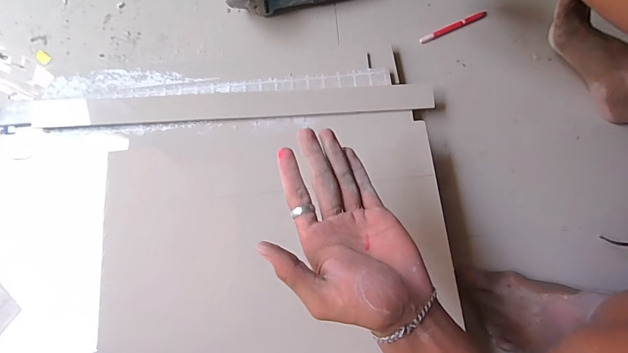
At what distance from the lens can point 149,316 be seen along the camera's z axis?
775mm

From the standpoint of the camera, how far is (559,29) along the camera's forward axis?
513mm

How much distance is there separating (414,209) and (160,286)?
634 millimetres

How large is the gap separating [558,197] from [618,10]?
0.297 meters

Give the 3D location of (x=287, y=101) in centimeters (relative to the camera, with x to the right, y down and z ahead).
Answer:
(-3.9, -11.4, 52.8)

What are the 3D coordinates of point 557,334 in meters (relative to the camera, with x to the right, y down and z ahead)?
(0.322, 0.208, 0.462)

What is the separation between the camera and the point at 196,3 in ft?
2.025

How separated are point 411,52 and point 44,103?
579 mm

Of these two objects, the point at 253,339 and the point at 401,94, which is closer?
the point at 401,94

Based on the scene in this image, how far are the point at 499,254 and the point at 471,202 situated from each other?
0.085m

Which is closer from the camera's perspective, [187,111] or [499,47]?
[187,111]

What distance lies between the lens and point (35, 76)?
57.5 centimetres

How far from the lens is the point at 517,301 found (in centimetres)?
48.1

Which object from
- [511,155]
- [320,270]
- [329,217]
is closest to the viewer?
[320,270]

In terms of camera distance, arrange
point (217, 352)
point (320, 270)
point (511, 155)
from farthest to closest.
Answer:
point (217, 352)
point (511, 155)
point (320, 270)

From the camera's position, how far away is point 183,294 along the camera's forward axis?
2.813ft

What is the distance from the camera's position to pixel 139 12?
1.998 ft

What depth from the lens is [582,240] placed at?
53.2 centimetres

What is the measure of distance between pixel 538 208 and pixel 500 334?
8.02 inches

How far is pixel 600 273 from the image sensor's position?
1.667ft

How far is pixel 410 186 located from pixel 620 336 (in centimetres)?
31.1

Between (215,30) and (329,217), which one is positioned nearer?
(329,217)

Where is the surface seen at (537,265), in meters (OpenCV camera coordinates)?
(0.330, 0.131, 0.517)
